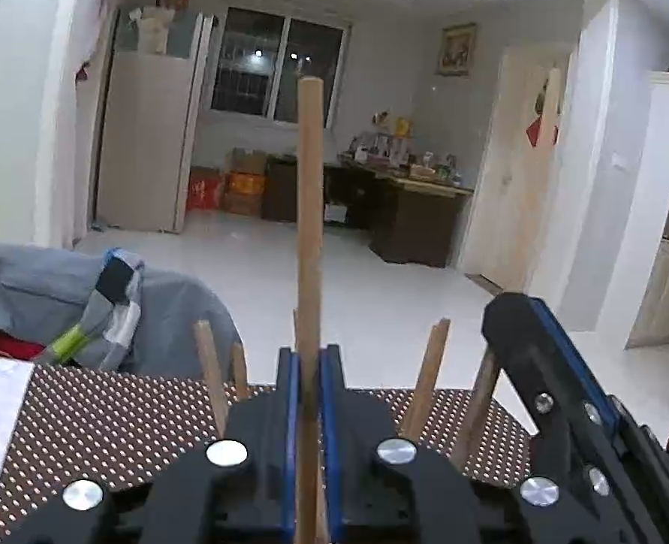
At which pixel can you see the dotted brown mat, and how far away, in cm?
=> (120, 418), 40 centimeters
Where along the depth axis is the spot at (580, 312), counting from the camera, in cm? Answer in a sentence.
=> I'd say 286 centimeters.
